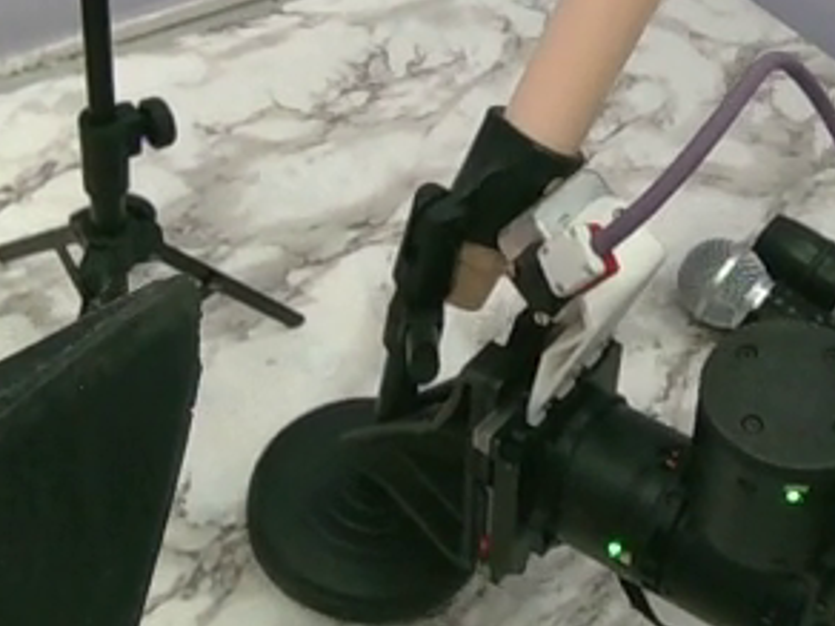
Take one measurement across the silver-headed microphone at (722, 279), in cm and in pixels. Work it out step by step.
Actual span ≈ 5.1 cm
Edges: (689, 314), (751, 251)
Span in pixels = sqrt((751 - 689)^2 + (314 - 251)^2) = 88 px
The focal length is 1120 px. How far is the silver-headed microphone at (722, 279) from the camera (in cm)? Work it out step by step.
Distance = focal length * actual span / span in pixels = 1120 * 5.1 / 88 = 64.9 cm
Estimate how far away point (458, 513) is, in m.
0.446
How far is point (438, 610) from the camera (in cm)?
49.4
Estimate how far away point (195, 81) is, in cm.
71.0
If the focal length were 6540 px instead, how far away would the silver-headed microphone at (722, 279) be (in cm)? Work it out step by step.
Distance = focal length * actual span / span in pixels = 6540 * 5.1 / 88 = 379.0 cm
